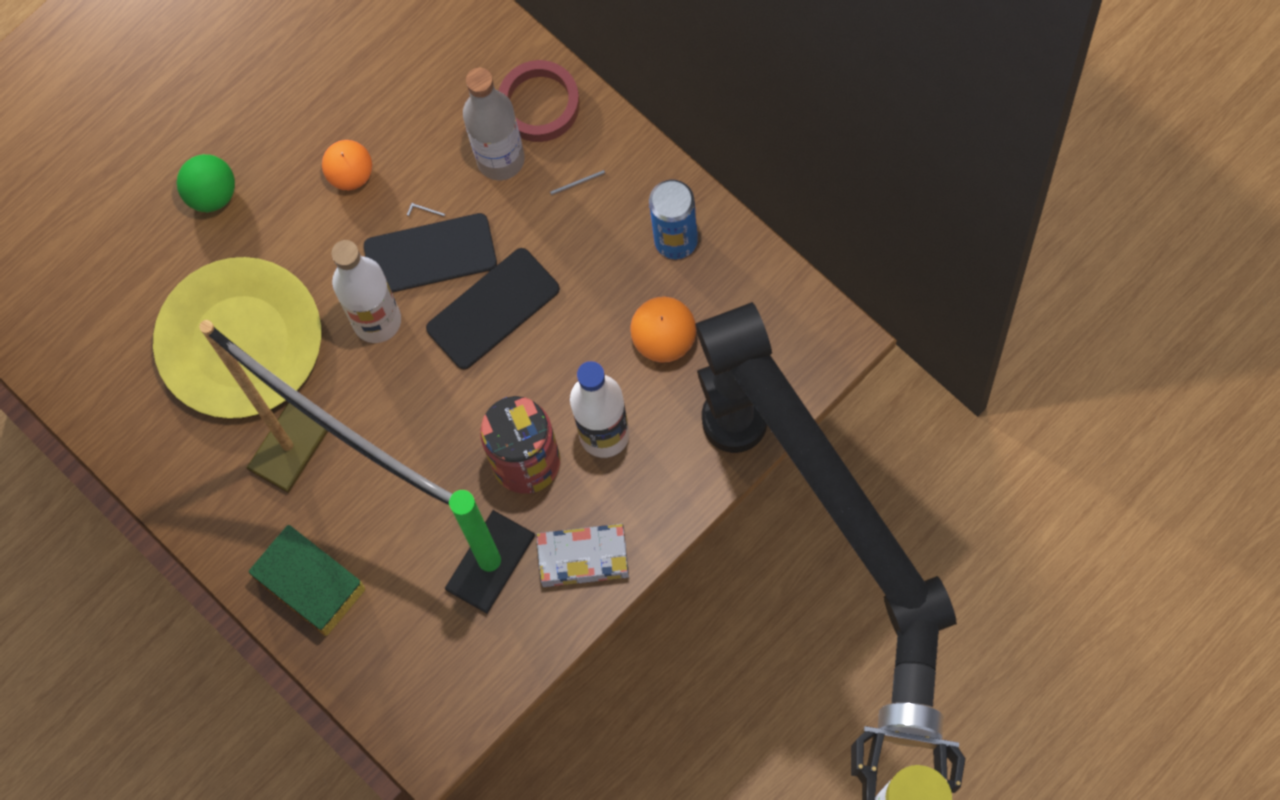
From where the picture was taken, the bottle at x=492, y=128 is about nine feet away.
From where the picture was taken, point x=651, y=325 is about nine feet away.
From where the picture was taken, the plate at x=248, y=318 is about ten feet away.
